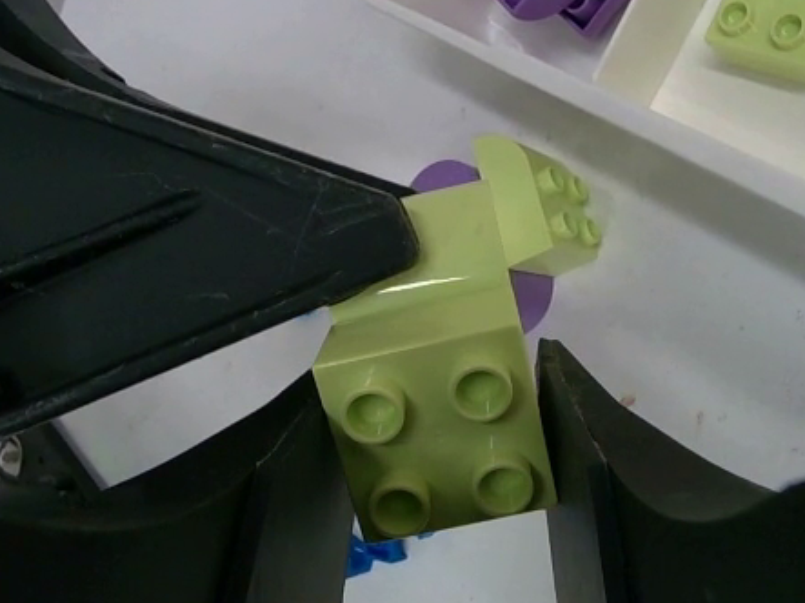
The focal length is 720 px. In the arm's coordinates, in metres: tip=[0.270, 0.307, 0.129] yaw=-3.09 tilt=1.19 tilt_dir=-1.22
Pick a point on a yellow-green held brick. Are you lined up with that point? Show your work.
Yellow-green held brick: pixel (444, 449)
Going straight down, the gripper lands at: (655, 378)
Error right in the picture ≈ 0.022 m (measured parallel to the ground, though from here the point appears left of the landing spot)
Error up in the picture ≈ -0.017 m
Picture right, in the arm's axes = (cos(yaw), sin(yaw)) = (cos(-3.09), sin(-3.09)) = (-0.999, -0.052)
Picture up, in the arm's axes = (-sin(yaw), cos(yaw)) = (0.052, -0.999)
Move = error right · picture right + error up · picture up = 0.022 · (-0.999, -0.052) + (-0.017) · (0.052, -0.999) = (-0.023, 0.016) m
New position = tip + move = (0.270, 0.307) + (-0.023, 0.016) = (0.247, 0.323) m
Length of the move = √((-0.023)² + 0.016²) = 0.028 m
Lined up (within 0.02 m)? 0.028 ≥ 0.02, so no
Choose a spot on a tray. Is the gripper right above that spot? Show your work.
Tray: pixel (747, 175)
Going straight down, the gripper lands at: (655, 378)
Error right in the picture ≈ 0.051 m
Error up in the picture ≈ 0.039 m
Picture right, in the arm's axes = (cos(yaw), sin(yaw)) = (cos(-3.09), sin(-3.09)) = (-0.999, -0.052)
Picture up, in the arm's axes = (-sin(yaw), cos(yaw)) = (0.052, -0.999)
Move = error right · picture right + error up · picture up = 0.051 · (-0.999, -0.052) + 0.039 · (0.052, -0.999) = (-0.049, -0.042) m
New position = tip + move = (0.270, 0.307) + (-0.049, -0.042) = (0.221, 0.265) m
Length of the move = √((-0.049)² + (-0.042)²) = 0.065 m
Lined up (within 0.02 m)? 0.065 ≥ 0.02, so no
